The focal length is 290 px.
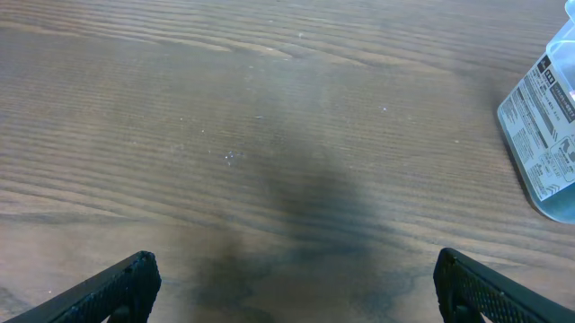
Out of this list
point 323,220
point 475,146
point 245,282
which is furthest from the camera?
point 475,146

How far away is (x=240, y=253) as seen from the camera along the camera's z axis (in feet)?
0.626

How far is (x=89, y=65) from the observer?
0.274 meters

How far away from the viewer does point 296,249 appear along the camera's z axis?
19.3 centimetres

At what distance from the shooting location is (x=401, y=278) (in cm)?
18.6

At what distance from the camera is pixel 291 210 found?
0.207 meters

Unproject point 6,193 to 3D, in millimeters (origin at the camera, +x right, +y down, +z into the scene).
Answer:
(-202, 22, 206)

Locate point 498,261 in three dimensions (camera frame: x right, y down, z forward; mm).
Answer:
(140, 67, 193)

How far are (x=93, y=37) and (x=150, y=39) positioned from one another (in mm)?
58

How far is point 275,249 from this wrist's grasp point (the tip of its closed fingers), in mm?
101

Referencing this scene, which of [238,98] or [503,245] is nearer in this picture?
[503,245]

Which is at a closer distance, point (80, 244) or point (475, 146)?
point (80, 244)

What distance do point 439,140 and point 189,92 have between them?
8.70 inches

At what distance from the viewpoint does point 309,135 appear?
24.2 centimetres

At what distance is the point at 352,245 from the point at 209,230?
3.82 inches

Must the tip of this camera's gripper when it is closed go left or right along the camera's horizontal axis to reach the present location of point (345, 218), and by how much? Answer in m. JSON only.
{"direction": "right", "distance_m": 0.040}

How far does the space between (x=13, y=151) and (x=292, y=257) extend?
22.9cm

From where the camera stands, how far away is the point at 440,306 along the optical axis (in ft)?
0.303

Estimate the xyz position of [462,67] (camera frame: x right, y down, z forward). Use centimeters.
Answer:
(17.3, -9.5, 29.1)

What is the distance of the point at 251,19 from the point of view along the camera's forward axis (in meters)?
0.320

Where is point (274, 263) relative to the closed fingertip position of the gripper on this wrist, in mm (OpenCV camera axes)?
(-9, 32, 93)

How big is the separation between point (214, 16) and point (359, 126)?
20.5cm

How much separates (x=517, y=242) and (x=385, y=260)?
0.096 metres

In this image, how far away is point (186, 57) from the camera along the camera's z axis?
0.284 m

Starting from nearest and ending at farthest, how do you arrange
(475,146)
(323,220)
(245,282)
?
1. (245,282)
2. (323,220)
3. (475,146)

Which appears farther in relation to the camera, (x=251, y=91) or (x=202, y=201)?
(x=251, y=91)

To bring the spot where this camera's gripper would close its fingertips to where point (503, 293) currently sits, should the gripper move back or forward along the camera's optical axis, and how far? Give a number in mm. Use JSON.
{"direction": "back", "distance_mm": 30}
